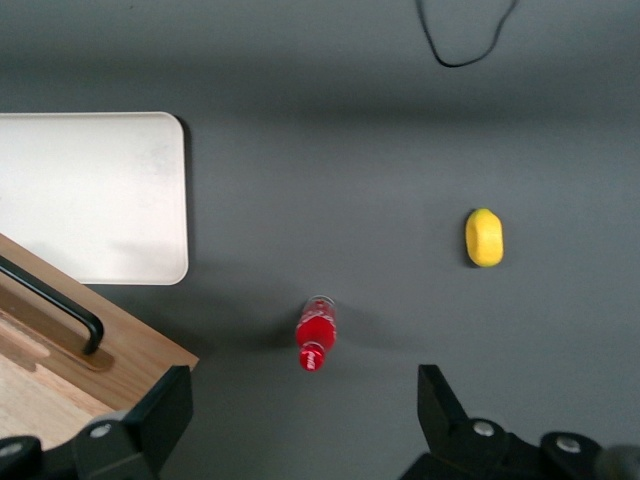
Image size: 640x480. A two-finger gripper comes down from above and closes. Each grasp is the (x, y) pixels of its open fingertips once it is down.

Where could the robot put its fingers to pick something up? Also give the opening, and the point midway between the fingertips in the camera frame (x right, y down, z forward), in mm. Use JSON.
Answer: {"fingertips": [[289, 342], [339, 350]], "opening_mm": 59, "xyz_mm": [-12, 123, 448]}

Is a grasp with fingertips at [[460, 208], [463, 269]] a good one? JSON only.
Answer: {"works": false, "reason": "slips"}

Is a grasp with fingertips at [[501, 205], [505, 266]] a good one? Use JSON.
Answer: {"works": false, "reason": "slips"}

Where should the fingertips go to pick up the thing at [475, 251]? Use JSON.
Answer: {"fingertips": [[453, 238], [510, 236]]}

